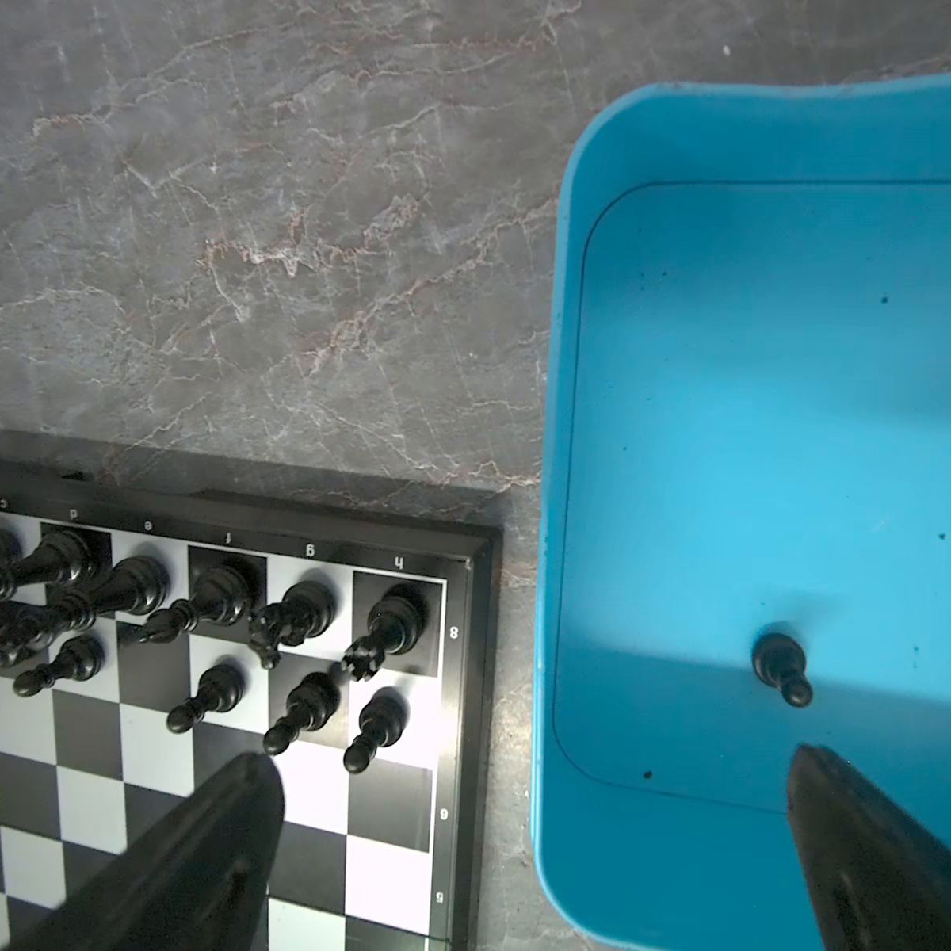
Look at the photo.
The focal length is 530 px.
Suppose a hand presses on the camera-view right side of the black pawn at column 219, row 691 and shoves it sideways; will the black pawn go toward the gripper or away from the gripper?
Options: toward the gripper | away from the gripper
away from the gripper
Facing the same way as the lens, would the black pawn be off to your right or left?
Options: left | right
left
